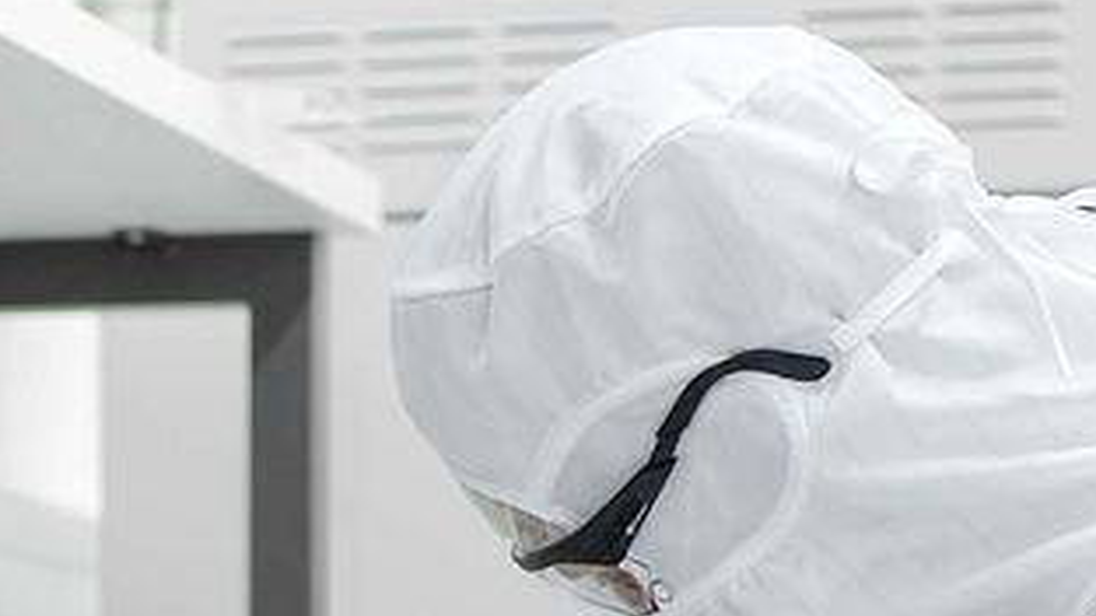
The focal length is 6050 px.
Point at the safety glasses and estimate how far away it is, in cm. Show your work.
Pixel: (642, 495)
Edge pixels: (572, 589), (772, 355)
Size in pixels = √((772 − 572)² + (589 − 355)²) = 308 px
Physical size ≈ 12.5 cm
Distance from the camera = focal length × physical size ÷ size in pixels = 6050 × 12.5 ÷ 308 = 245.5 cm
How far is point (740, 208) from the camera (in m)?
2.36
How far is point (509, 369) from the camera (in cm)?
243.9
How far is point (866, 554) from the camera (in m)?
2.36
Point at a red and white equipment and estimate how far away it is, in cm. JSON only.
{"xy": [898, 1], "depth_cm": 343.5}
